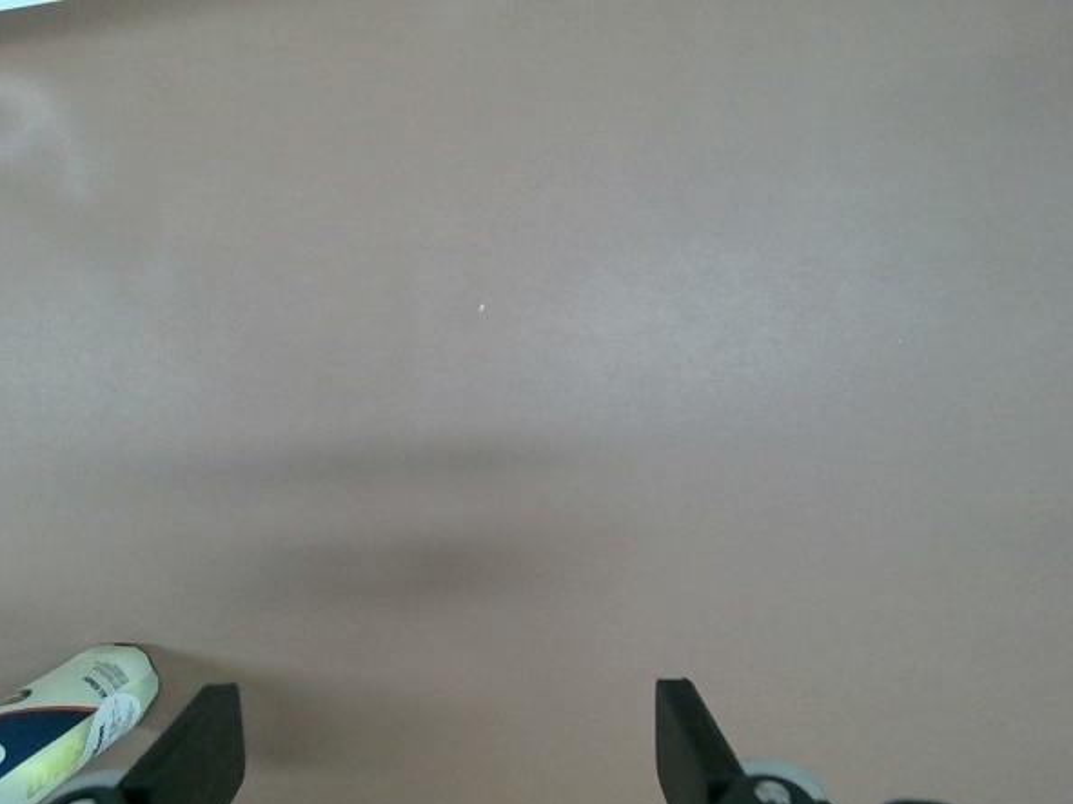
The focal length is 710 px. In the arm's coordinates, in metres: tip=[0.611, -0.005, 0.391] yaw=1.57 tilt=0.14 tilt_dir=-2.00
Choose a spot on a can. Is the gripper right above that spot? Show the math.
Can: pixel (2, 761)
Going straight down, the gripper lands at: (539, 484)
Gap right in the picture ≈ -0.316 m
Gap up in the picture ≈ -0.146 m
Picture right, in the arm's axes = (cos(yaw), sin(yaw)) = (cos(1.57), sin(1.57)) = (0.001, 1.000)
Picture up, in the arm's axes = (-sin(yaw), cos(yaw)) = (-1.000, 0.001)
Move = gap right · picture right + gap up · picture up = -0.316 · (0.001, 1.000) + (-0.146) · (-1.000, 0.001) = (0.146, -0.316) m
Goal = tip + move = (0.611, -0.005) + (0.146, -0.316) = (0.757, -0.321) m
Distance to move = √(0.146² + (-0.316)²) = 0.348 m
Lined up (within 0.02 m)? 0.348 ≥ 0.02, so no
